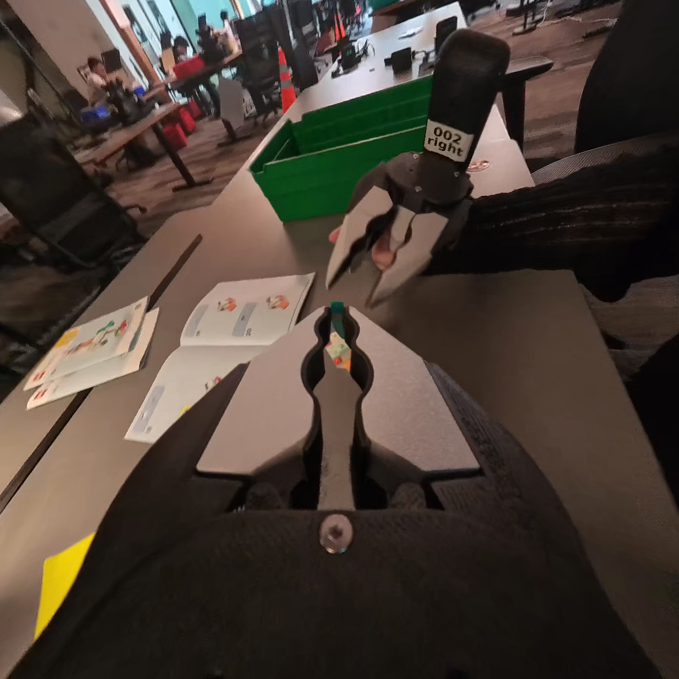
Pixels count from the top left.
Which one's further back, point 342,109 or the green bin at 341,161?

point 342,109

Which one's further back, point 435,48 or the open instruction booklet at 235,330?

point 435,48

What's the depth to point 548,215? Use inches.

11.5 in

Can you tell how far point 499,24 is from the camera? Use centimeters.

360.5 cm

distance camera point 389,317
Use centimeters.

31.9 cm

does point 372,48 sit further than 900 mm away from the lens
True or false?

true

